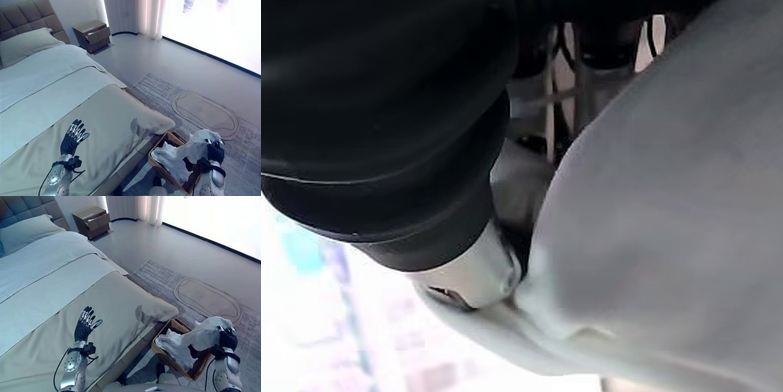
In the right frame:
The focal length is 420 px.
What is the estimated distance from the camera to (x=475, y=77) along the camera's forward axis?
0.213 ft

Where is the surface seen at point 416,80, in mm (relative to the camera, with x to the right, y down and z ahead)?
(-14, -15, 60)

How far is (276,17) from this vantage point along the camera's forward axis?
44 millimetres

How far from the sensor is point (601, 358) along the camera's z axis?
103mm

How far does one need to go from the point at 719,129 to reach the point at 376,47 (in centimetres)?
6.0

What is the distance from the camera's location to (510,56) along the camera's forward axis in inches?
2.78

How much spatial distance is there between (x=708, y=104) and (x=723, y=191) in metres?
0.016

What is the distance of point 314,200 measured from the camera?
6.8 cm

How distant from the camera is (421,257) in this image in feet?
0.244

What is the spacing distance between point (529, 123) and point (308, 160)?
74 millimetres

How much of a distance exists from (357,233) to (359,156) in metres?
0.013

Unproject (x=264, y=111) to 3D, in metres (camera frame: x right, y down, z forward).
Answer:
(-0.033, -0.011, 0.058)

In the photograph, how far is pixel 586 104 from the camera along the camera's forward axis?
0.425ft

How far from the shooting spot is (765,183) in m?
0.081

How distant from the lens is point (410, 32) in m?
0.054

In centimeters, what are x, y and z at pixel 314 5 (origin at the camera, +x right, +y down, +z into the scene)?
(-2.0, -1.8, 4.5)
